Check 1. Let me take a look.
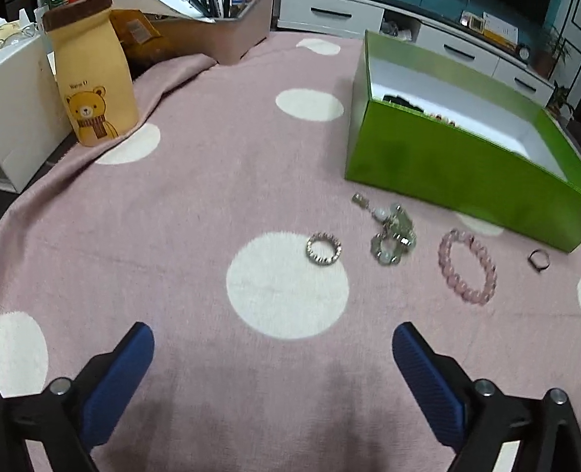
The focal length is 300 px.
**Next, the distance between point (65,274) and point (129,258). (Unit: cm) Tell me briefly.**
Approximately 4.8 centimetres.

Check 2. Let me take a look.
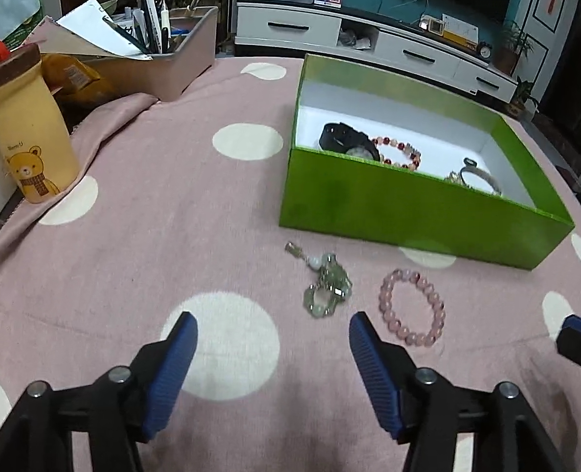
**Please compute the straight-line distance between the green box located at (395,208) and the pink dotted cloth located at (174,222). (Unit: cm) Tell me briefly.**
16.3 centimetres or so.

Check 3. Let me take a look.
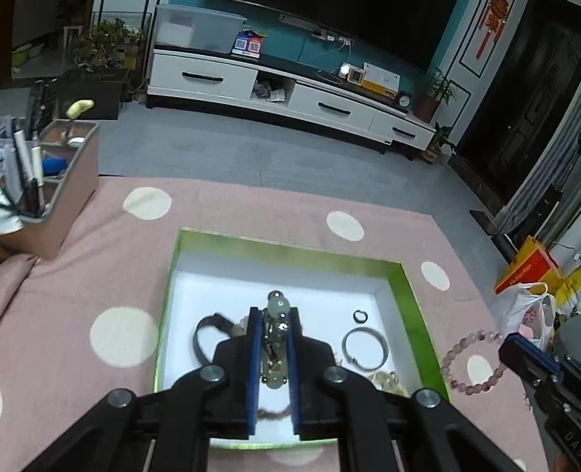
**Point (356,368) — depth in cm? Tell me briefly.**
Point (356,368) sits about 31.9 centimetres away.

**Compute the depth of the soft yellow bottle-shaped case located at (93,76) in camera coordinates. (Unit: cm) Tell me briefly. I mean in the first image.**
Somewhere near 18.1 centimetres.

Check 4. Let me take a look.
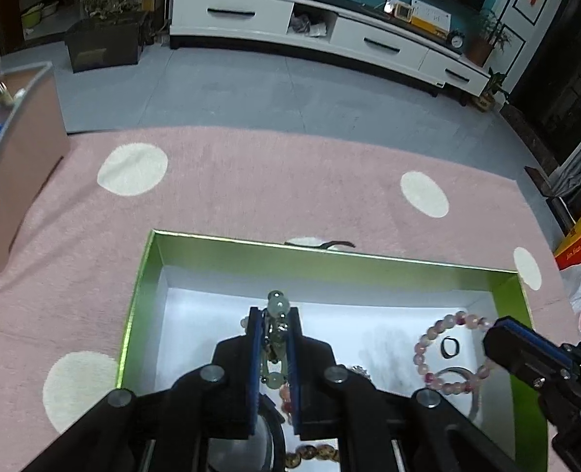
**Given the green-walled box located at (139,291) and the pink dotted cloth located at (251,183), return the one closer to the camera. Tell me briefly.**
It's the green-walled box.

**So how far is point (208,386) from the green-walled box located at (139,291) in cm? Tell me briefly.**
About 7.4 centimetres.

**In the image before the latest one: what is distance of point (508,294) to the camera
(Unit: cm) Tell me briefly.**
The depth is 91.3 centimetres.

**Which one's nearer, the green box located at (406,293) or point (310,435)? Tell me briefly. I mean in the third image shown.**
point (310,435)

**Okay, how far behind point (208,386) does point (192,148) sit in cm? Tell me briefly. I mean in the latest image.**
20.8 centimetres, approximately.

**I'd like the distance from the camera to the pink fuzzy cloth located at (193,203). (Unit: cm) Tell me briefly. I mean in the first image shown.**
20.0 centimetres or so.

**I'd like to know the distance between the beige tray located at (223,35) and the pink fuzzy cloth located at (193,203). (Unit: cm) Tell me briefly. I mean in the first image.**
That's roughly 25.2 centimetres.

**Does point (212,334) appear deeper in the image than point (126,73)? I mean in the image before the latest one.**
No.

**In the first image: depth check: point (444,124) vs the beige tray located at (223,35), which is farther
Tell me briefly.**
The beige tray located at (223,35), I'd say.

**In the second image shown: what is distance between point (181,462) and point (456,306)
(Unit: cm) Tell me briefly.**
Roughly 21.6 centimetres.

